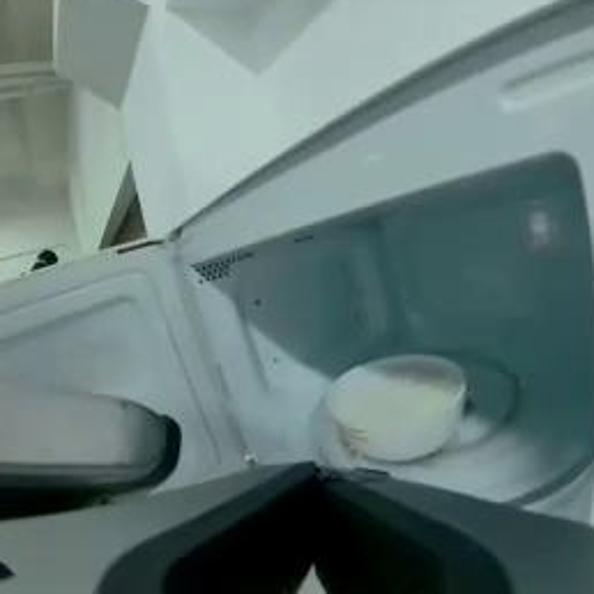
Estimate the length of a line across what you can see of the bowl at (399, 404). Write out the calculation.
Real span: about 9.1 cm
Edge pixels: (325, 408), (463, 408)
Span in pixels = 463 - 325 = 138 px
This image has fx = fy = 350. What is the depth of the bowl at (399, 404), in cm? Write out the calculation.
Distance from the camera = focal length * real span / span in pixels = 350 * 9.1 / 138 = 23.1 cm
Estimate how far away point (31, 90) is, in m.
1.930
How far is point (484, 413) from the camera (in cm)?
25.5
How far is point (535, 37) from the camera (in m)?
0.063
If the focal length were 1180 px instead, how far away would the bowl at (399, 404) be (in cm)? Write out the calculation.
Distance from the camera = focal length * real span / span in pixels = 1180 * 9.1 / 138 = 77.8 cm
